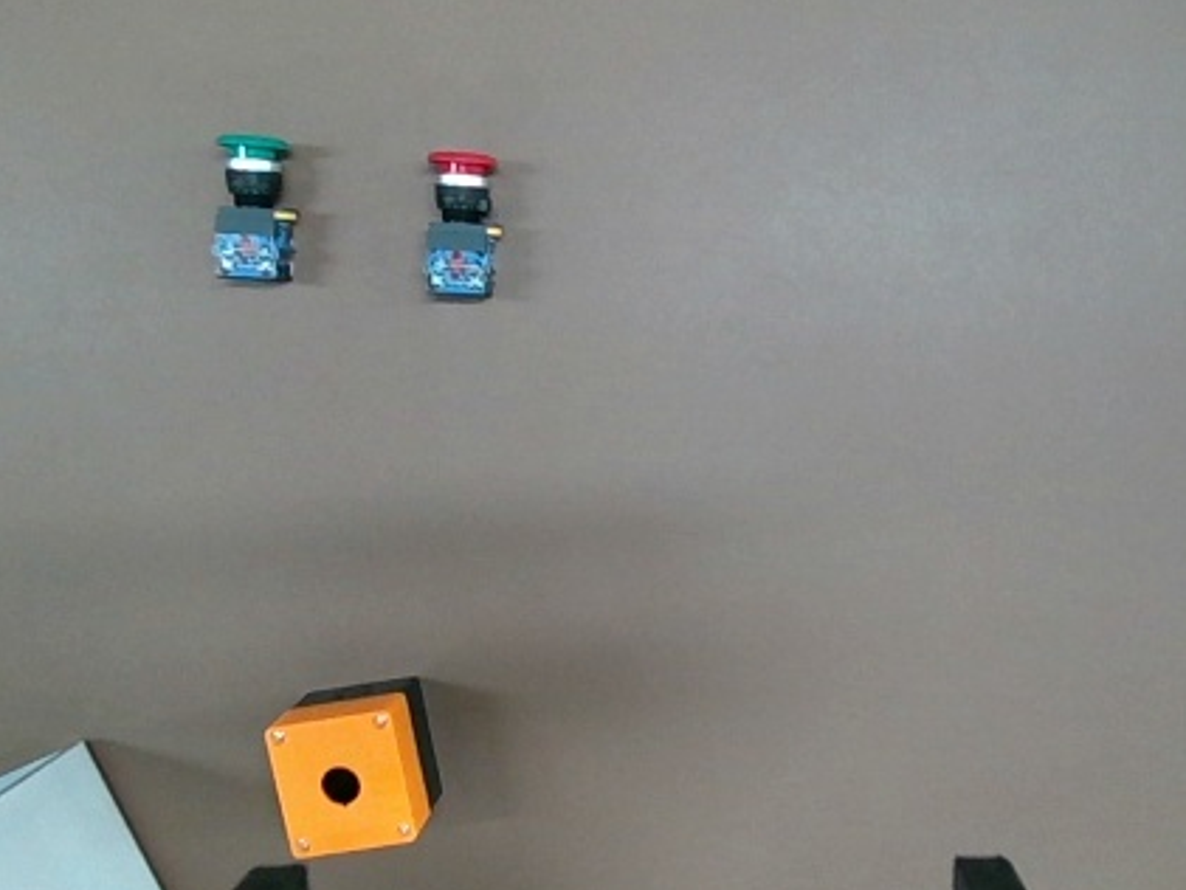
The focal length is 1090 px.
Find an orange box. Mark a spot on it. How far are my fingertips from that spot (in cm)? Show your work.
Where the fingertips would meet: at (633, 880), depth: about 16.4 cm
Orange box: at (350, 753), depth: about 60.4 cm
Ahead = object depth - fingertip depth = 60.4 - 16.4 = 44.0 cm
Right of the fingertips: about -18.6 cm
Down from the fingertips: about 9.0 cm
Straight-line distance = sqrt(ahead^2 + right^2 + down^2) = sqrt(44.0^2 + (-18.6)^2 + 9.0^2) = 48.6 cm
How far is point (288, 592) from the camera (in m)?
0.656
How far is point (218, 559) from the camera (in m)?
0.654
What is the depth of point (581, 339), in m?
0.635
